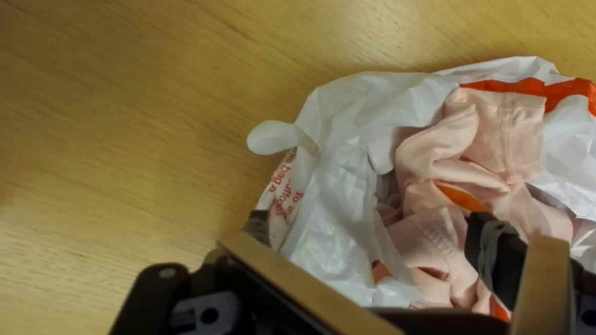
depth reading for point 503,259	136 millimetres
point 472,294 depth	196 millimetres
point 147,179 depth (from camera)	230 millimetres
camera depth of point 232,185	241 millimetres
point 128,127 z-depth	217 millimetres
